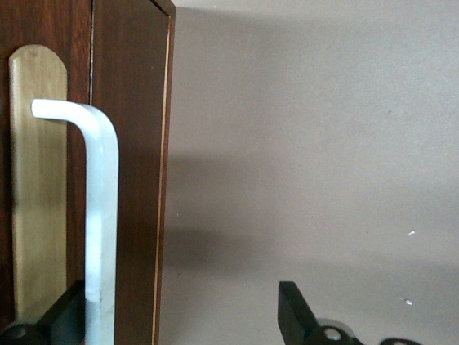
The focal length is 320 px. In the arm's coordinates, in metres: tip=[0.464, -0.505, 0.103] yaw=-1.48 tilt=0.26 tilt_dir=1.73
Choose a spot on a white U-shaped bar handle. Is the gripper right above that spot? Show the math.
White U-shaped bar handle: pixel (98, 131)
Going straight down, the gripper lands at: (226, 235)
Gap right in the picture ~ -0.018 m
Gap up in the picture ~ 0.085 m
Picture right, in the arm's axes = (cos(yaw), sin(yaw)) = (cos(-1.48), sin(-1.48)) = (0.091, -0.996)
Picture up, in the arm's axes = (-sin(yaw), cos(yaw)) = (0.996, 0.091)
Move = gap right * picture right + gap up * picture up = -0.018 * (0.091, -0.996) + 0.085 * (0.996, 0.091) = (0.083, 0.026) m
Target = tip + move = (0.464, -0.505) + (0.083, 0.026) = (0.547, -0.479) m
Length of the move = sqrt(0.083**2 + 0.026**2) = 0.087 m
Lined up (within 0.02 m)? 0.087 >= 0.02, so no
